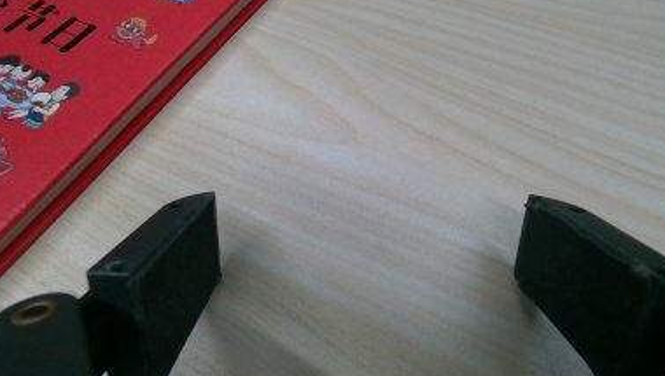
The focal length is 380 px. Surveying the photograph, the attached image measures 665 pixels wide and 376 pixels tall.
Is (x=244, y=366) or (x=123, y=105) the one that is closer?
(x=244, y=366)

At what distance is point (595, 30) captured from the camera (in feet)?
0.487

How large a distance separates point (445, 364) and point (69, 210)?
0.366 feet

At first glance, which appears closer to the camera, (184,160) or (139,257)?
(139,257)

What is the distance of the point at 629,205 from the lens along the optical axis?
111mm

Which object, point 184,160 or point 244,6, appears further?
point 244,6

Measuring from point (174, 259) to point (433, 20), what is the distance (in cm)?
13.4

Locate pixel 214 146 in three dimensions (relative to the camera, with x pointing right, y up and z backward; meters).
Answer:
(-0.038, 0.013, -0.121)

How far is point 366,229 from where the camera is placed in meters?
0.107

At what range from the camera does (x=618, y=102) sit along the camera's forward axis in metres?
0.130

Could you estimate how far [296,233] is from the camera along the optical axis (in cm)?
10.7

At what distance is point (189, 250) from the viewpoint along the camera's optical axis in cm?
7.4

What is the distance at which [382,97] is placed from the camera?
13.1 centimetres

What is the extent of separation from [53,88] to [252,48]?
0.218 feet

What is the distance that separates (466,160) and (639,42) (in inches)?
3.66

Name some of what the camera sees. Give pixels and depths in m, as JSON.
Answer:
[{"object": "red picture book", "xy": [46, 72], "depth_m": 0.121}]

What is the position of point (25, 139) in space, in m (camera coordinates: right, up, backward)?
(-0.089, 0.014, -0.109)

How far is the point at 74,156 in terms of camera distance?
10.7 centimetres
